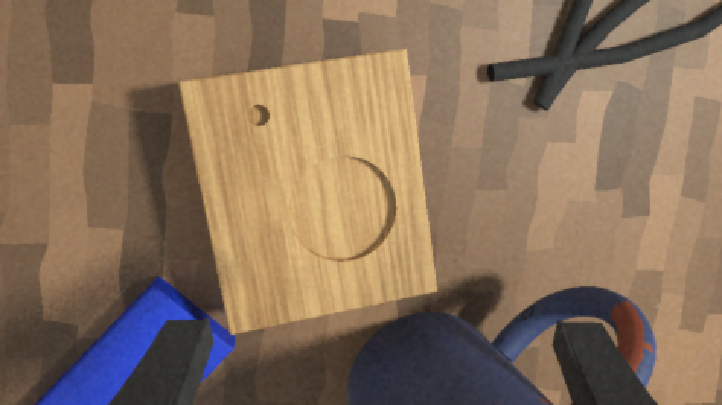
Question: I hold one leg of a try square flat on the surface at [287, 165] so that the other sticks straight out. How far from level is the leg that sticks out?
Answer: about 90°

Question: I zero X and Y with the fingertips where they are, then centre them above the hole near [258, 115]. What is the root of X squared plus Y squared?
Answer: about 0.037 metres

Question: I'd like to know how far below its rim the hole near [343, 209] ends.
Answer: about 0.003 metres

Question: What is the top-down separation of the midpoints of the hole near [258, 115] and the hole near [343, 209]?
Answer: about 0.039 metres

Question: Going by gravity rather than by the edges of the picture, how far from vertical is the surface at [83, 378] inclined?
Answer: about 90°

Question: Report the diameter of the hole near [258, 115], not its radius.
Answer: about 0.006 metres

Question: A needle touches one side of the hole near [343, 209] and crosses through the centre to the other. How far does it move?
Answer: about 0.034 metres

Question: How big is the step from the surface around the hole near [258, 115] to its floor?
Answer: about 0.004 metres

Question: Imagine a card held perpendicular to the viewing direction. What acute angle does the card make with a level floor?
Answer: about 16°

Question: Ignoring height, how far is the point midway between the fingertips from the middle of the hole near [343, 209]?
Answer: about 0.004 metres

